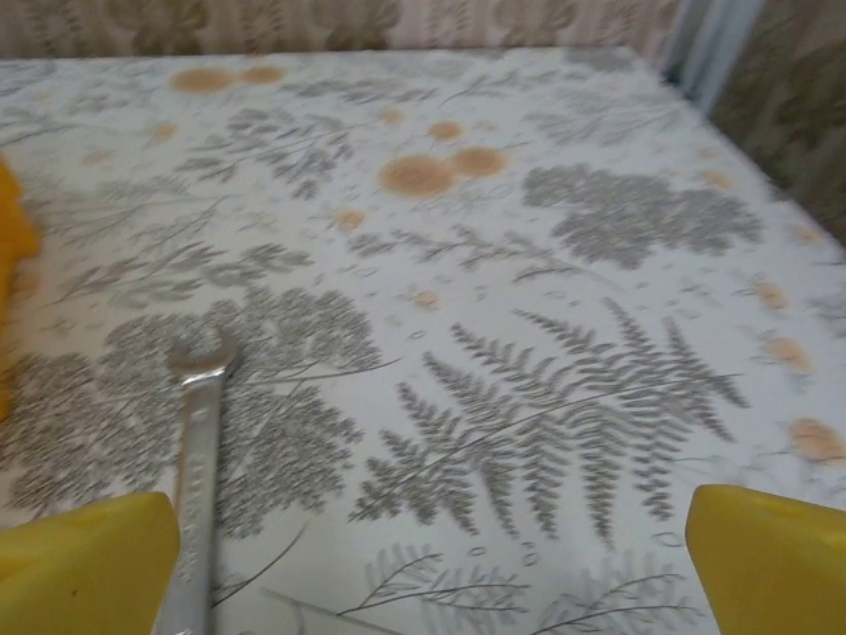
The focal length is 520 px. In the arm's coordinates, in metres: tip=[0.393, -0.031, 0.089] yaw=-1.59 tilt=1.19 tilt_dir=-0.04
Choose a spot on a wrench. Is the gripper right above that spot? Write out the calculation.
Wrench: at (198, 463)
Where the gripper would land: (419, 617)
Offset right in the picture ≈ -0.074 m
Offset up in the picture ≈ 0.044 m
Picture right, in the arm's axes = (cos(yaw), sin(yaw)) = (cos(-1.59), sin(-1.59)) = (-0.019, -1.000)
Picture up, in the arm's axes = (-sin(yaw), cos(yaw)) = (1.000, -0.019)
Move = offset right × picture right + offset up × picture up = -0.074 × (-0.019, -1.000) + 0.044 × (1.000, -0.019) = (0.045, 0.073) m
New position = tip + move = (0.393, -0.031) + (0.045, 0.073) = (0.438, 0.042) m
Distance to move = √(0.045² + 0.073²) = 0.086 m
Lined up (within 0.02 m)? 0.086 ≥ 0.02, so no
